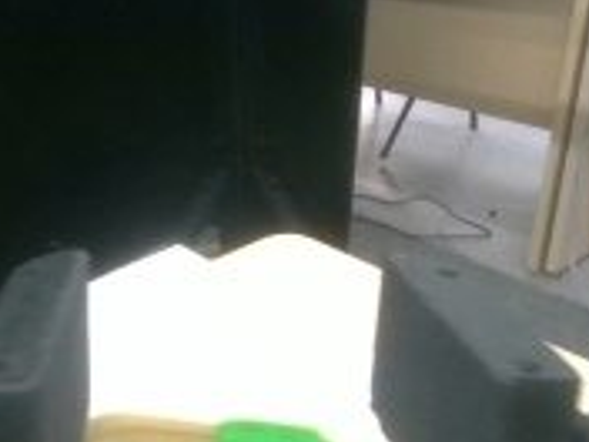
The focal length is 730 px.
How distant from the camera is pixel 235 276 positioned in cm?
44.5

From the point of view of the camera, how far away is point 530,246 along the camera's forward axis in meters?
1.762

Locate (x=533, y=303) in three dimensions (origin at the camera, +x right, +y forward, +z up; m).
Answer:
(0.506, 1.675, -0.180)

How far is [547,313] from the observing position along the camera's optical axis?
1.642 meters

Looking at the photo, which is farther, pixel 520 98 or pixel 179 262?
pixel 520 98

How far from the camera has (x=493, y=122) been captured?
259.6 centimetres

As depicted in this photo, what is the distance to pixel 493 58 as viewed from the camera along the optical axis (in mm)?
1697

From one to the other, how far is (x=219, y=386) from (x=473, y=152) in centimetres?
211.9

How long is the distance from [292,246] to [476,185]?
1762mm

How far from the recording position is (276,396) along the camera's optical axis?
13.72 inches

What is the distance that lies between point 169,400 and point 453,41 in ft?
5.083

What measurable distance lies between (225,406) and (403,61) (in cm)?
163.0

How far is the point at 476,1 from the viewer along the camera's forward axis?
1.675 metres

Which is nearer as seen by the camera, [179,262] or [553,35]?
[179,262]

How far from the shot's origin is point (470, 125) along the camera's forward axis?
2.562 meters

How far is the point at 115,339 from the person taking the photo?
1.261ft

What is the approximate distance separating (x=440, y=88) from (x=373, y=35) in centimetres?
22.6

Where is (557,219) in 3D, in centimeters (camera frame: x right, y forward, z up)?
(55.2, 168.1, 0.0)

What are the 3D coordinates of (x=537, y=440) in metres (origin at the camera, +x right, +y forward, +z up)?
(0.023, 0.073, -0.021)

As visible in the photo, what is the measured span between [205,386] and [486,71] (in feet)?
4.906
